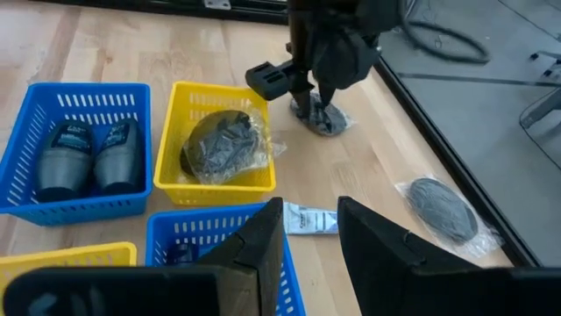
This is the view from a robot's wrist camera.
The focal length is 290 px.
Determine whether the surface at (43, 18) or the surface at (250, 122) is closer to the camera.
the surface at (250, 122)

At what distance from the camera does the surface at (441, 233) appear?
~35.7 centimeters

I'm trying to figure out if the surface at (140, 153) or the surface at (31, 217) is closer to the camera. Which?
the surface at (31, 217)

dist the surface at (441, 233) to the surface at (503, 229)?
~8.7 centimeters

Depth estimate for the surface at (131, 94), please.
~32.5 centimeters

I need the actual distance from the surface at (250, 122) to the surface at (31, 217), not the on-screen one.
~20.7 centimeters

Estimate the camera's range to the surface at (503, 229).
~36.5 centimeters

So how far is the surface at (131, 94) from the surface at (140, 153)?
~8.3 centimeters

